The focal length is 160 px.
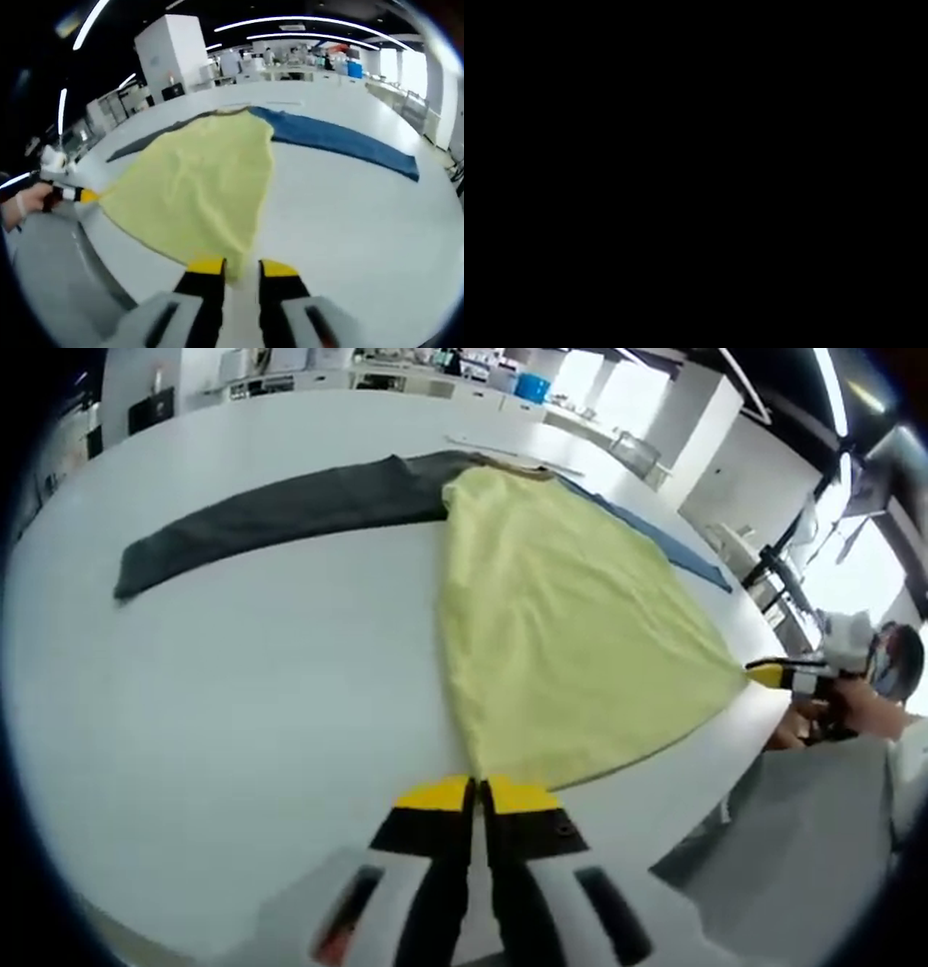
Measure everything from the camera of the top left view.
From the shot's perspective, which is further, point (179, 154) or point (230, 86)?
point (230, 86)

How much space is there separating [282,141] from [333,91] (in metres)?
0.609

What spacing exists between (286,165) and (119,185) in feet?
1.153

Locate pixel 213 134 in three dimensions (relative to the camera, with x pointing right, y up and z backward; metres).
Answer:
(-0.043, 0.091, -0.349)

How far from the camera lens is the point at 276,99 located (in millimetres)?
511

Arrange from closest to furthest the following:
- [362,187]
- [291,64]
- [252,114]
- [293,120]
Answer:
1. [362,187]
2. [293,120]
3. [252,114]
4. [291,64]

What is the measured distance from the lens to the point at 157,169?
0.293 metres

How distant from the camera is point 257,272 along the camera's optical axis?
116 mm

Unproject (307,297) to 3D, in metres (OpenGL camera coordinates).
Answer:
(0.038, -0.063, -0.054)

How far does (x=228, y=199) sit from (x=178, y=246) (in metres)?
0.081

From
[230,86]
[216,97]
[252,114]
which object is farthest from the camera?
[230,86]

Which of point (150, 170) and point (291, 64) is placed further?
point (291, 64)

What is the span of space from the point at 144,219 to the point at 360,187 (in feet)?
0.993

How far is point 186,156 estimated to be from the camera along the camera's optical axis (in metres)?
0.297

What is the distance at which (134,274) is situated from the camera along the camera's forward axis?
13.0cm

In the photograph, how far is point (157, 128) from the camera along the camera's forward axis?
568 mm

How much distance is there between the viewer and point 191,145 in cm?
32.8

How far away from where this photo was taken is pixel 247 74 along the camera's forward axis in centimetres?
210.3

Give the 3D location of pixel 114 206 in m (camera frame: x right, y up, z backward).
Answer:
(-0.234, -0.057, -0.239)

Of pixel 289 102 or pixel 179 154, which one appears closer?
pixel 179 154

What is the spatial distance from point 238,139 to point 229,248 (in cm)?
21.5

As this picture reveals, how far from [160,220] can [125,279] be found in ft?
0.318

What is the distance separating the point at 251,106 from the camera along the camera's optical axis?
0.439m
